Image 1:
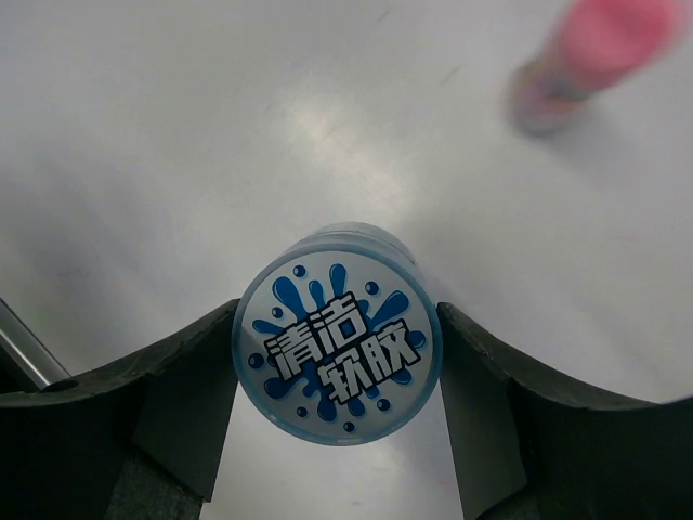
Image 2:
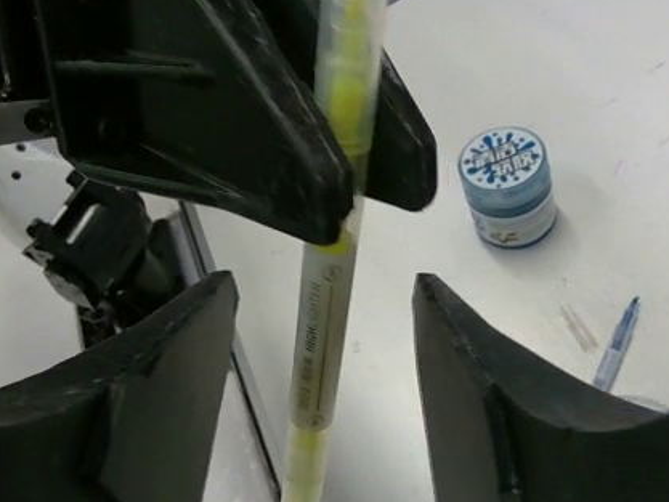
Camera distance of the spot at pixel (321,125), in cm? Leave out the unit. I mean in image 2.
9.4

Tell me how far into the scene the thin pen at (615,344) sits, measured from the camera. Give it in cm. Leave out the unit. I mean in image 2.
40.8

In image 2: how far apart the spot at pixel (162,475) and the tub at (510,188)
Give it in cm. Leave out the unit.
37.3

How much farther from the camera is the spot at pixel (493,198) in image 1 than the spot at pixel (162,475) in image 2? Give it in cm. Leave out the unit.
20.6

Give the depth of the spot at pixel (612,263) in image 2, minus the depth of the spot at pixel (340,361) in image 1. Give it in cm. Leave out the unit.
32.7

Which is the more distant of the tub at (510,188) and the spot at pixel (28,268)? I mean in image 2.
spot at pixel (28,268)

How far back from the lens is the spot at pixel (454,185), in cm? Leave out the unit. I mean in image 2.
53.8

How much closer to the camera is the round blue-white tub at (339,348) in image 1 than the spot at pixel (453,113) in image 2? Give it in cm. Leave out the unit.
47.1

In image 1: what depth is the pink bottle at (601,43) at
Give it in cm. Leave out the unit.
17.5

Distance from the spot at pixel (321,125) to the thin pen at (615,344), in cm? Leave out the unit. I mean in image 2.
37.3

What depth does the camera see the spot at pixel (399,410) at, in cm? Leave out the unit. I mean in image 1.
11.9

